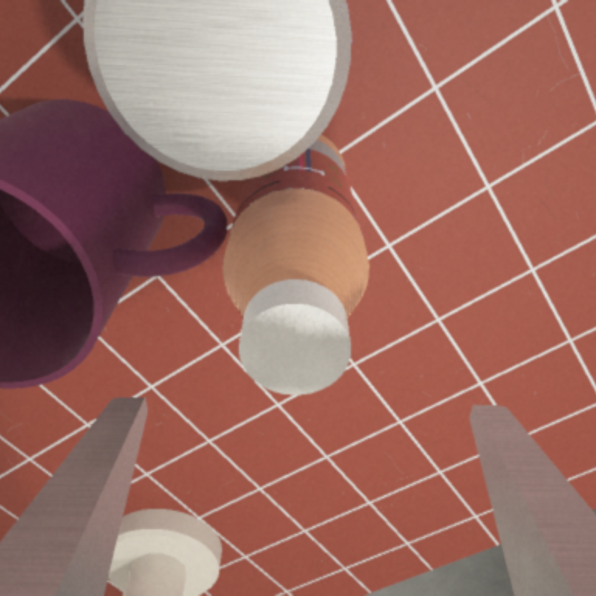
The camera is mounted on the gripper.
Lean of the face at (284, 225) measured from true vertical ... 22 deg
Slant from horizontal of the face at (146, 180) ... 90 deg
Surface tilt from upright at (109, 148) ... 0 deg
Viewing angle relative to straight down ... 31 deg
